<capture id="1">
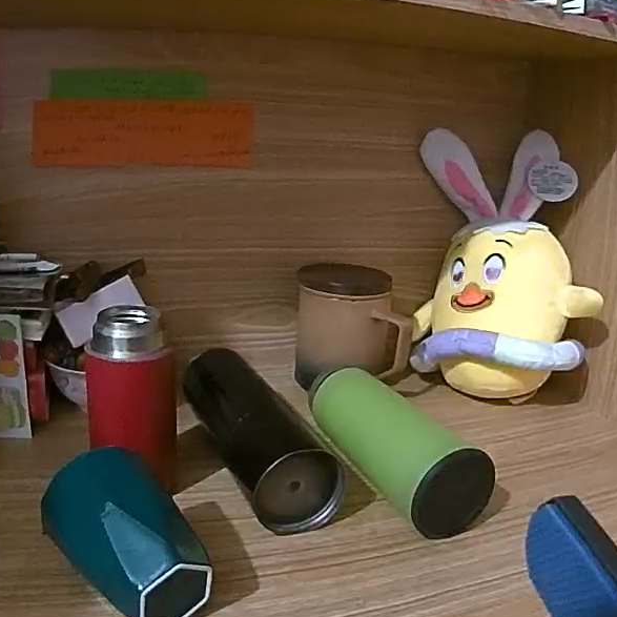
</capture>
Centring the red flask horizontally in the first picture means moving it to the right.
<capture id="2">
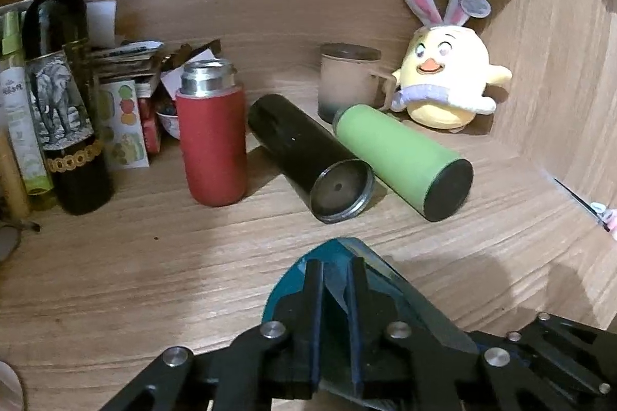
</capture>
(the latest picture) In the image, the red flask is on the left.
